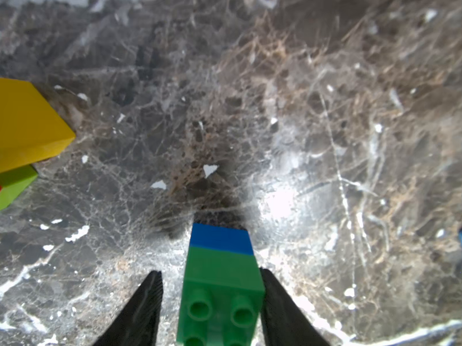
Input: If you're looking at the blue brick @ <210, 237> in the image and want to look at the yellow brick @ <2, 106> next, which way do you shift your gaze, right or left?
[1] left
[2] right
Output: [1]
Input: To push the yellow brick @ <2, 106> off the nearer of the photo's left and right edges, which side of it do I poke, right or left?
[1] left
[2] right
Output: [2]
